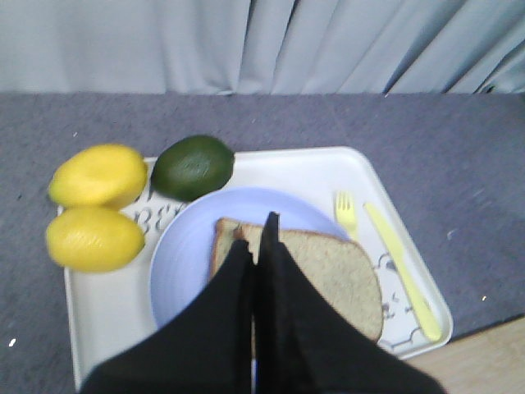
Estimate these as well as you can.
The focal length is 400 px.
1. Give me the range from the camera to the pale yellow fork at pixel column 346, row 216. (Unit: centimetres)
~48.7 cm.
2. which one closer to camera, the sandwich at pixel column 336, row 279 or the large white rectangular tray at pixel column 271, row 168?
The sandwich.
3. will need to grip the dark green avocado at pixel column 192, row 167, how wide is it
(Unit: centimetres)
~5.8 cm.
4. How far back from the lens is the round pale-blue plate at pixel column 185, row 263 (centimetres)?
~39.6 cm.
